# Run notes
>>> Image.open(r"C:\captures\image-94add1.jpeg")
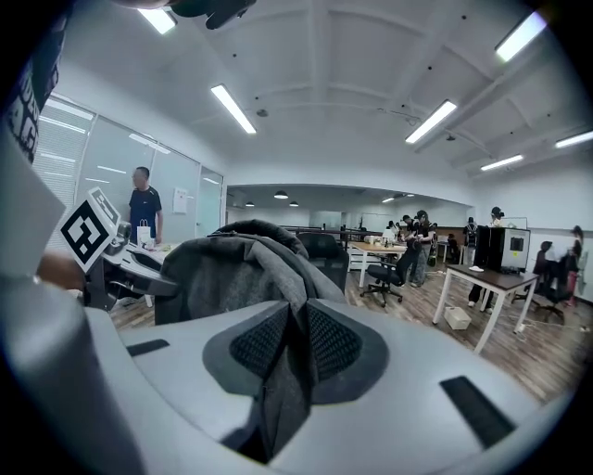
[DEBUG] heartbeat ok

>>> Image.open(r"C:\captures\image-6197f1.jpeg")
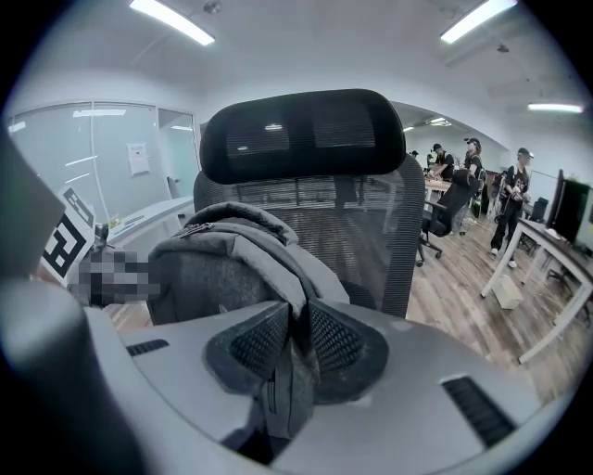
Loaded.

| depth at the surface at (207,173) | 0.2 metres |
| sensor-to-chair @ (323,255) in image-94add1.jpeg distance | 1.0 metres |
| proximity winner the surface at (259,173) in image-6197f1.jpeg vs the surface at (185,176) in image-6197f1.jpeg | The surface at (259,173) in image-6197f1.jpeg |
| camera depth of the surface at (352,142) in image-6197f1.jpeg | 0.2 metres |
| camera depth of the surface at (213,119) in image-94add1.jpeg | 2.5 metres |
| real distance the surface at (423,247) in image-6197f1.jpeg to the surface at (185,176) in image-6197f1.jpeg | 4.5 metres |
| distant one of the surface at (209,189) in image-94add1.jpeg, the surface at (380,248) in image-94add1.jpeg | The surface at (209,189) in image-94add1.jpeg |
